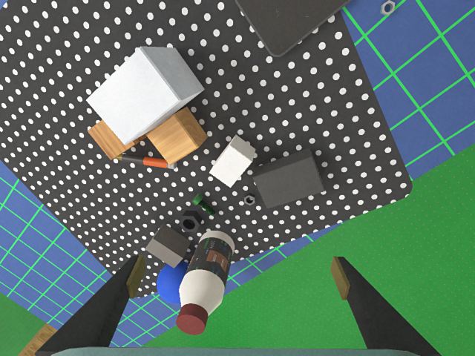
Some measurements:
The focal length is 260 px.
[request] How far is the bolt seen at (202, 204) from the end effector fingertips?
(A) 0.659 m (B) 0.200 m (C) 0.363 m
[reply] (B) 0.200 m
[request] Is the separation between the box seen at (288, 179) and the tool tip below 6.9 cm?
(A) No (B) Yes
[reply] (A) No
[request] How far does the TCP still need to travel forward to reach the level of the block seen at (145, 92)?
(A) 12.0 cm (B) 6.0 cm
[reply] (A) 12.0 cm
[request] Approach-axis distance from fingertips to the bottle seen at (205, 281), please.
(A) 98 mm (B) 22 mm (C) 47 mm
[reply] (A) 98 mm
